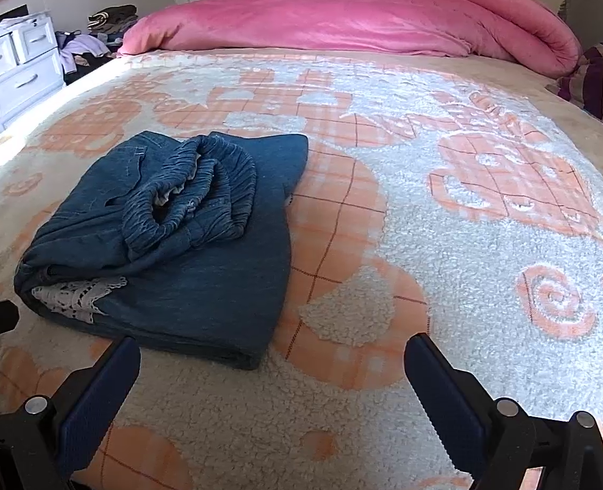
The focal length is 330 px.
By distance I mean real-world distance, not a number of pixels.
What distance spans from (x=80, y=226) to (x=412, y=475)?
9.55 inches

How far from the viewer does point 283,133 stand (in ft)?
1.181

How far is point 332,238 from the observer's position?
23.7 centimetres

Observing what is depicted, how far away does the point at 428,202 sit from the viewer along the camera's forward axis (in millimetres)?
268

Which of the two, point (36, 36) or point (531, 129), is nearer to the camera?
point (531, 129)

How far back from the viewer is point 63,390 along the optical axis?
0.208 feet

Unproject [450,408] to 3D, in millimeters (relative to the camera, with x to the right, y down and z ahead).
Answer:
(41, 44, 74)

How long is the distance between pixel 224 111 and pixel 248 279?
310 mm

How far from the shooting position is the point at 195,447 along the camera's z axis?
0.449 ft

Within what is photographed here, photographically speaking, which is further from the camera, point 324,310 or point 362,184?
point 362,184

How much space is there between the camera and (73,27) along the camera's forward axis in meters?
1.461

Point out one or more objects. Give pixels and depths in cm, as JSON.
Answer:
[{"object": "pants", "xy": [185, 239], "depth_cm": 19.8}]

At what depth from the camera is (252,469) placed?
0.428ft

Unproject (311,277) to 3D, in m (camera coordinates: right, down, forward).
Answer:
(0.007, 0.021, 0.210)

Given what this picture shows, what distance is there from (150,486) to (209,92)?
0.523 meters

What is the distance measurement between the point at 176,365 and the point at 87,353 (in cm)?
6.7

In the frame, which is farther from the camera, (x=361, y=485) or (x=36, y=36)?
(x=36, y=36)

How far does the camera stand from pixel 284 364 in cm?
16.8
